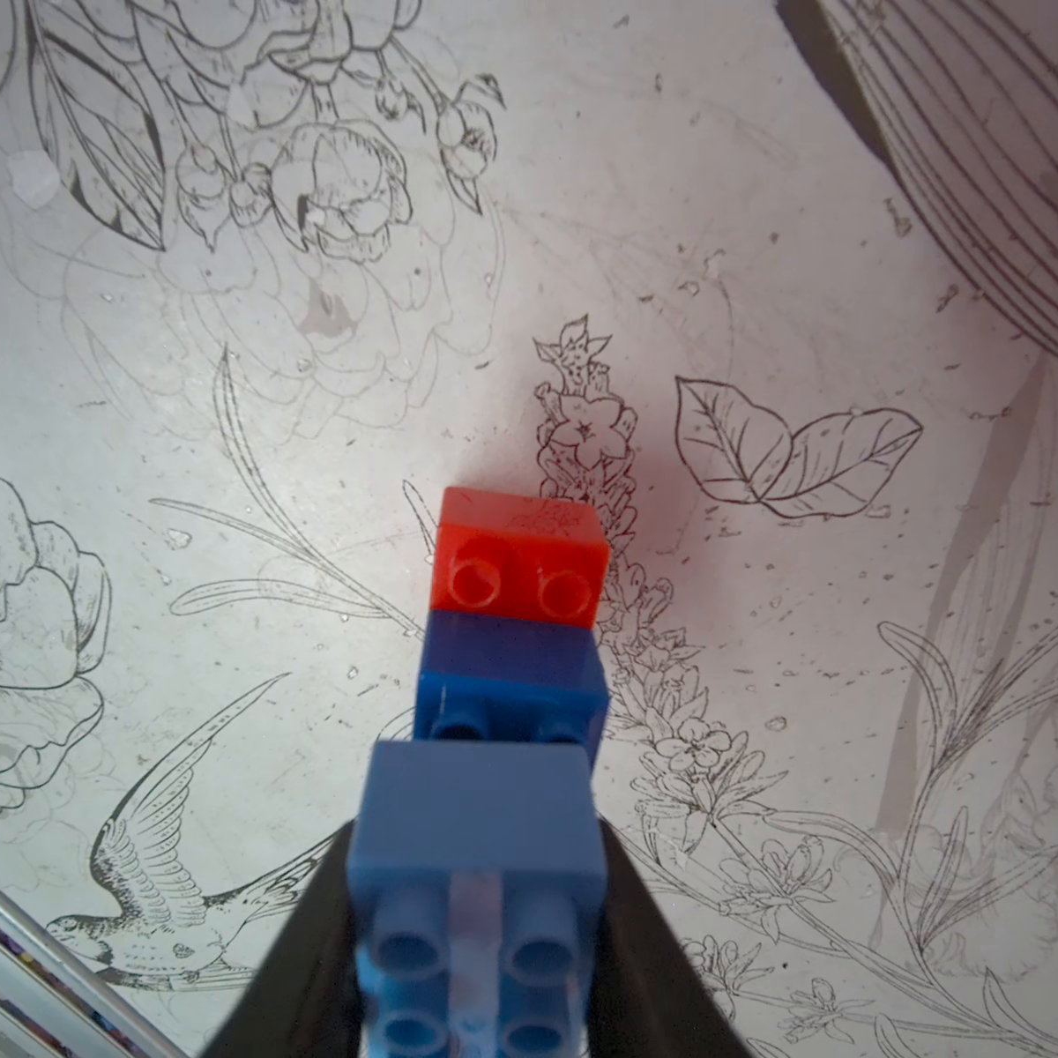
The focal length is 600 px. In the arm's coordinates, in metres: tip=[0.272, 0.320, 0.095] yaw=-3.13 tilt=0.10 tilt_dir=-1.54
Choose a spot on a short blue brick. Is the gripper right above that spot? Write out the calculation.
Short blue brick: at (474, 825)
Going straight down, the gripper lands at: (477, 858)
Error right in the image ≈ 0.000 m
Error up in the image ≈ 0.020 m
Image right, in the arm's axes = (cos(yaw), sin(yaw)) = (cos(-3.13), sin(-3.13)) = (-1.000, -0.012)
Image up, in the arm's axes = (-sin(yaw), cos(yaw)) = (0.012, -1.000)
Move = error right × image right + error up × image up = 0.000 × (-1.000, -0.012) + 0.020 × (0.012, -1.000) = (0.000, -0.020) m
Goal = tip + move = (0.272, 0.320) + (0.000, -0.020) = (0.272, 0.300) m
Distance to move = √(0.000² + (-0.020)²) = 0.02000 m
Lined up (within 0.02 m)? 0.02000 ≥ 0.02, so no
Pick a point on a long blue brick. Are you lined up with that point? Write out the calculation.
Long blue brick: at (513, 684)
Going straight down, the gripper lands at: (477, 858)
Error right in the image ≈ 0.006 m
Error up in the image ≈ 0.023 m
Image right, in the arm's axes = (cos(yaw), sin(yaw)) = (cos(-3.13), sin(-3.13)) = (-1.000, -0.012)
Image up, in the arm's axes = (-sin(yaw), cos(yaw)) = (0.012, -1.000)
Move = error right × image right + error up × image up = 0.006 × (-1.000, -0.012) + 0.023 × (0.012, -1.000) = (-0.006, -0.023) m
Goal = tip + move = (0.272, 0.320) + (-0.006, -0.023) = (0.266, 0.297) m
Distance to move = √((-0.006)² + (-0.023)²) = 0.024 m
Lined up (within 0.02 m)? 0.024 ≥ 0.02, so no
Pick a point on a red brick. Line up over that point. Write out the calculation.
Red brick: at (521, 556)
Going straight down, the gripper lands at: (477, 858)
Error right in the image ≈ 0.007 m
Error up in the image ≈ 0.037 m
Image right, in the arm's axes = (cos(yaw), sin(yaw)) = (cos(-3.13), sin(-3.13)) = (-1.000, -0.012)
Image up, in the arm's axes = (-sin(yaw), cos(yaw)) = (0.012, -1.000)
Move = error right × image right + error up × image up = 0.007 × (-1.000, -0.012) + 0.037 × (0.012, -1.000) = (-0.007, -0.037) m
Goal = tip + move = (0.272, 0.320) + (-0.007, -0.037) = (0.265, 0.283) m
Distance to move = √((-0.007)² + (-0.037)²) = 0.038 m
Already lined up (within 0.02 m)? 0.038 ≥ 0.02, so no
